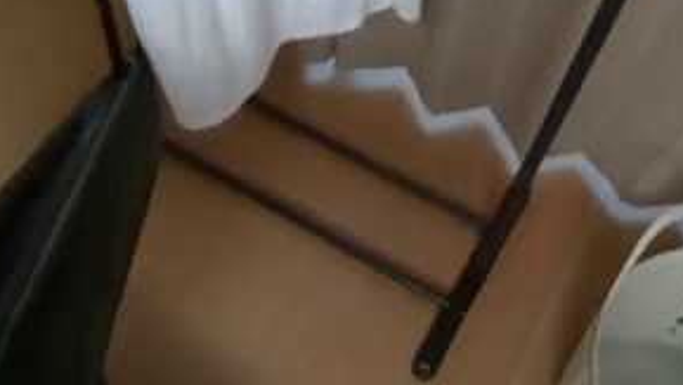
Ranking the spot at pixel <258, 43> and the spot at pixel <457, 334> by depth, the farther comes out as the spot at pixel <457, 334>.
Of the spot at pixel <421, 298> and the spot at pixel <580, 364>, the one farther from the camera is the spot at pixel <421, 298>.
The spot at pixel <495, 275> and the spot at pixel <535, 244> sit about 0.10 m from each other.
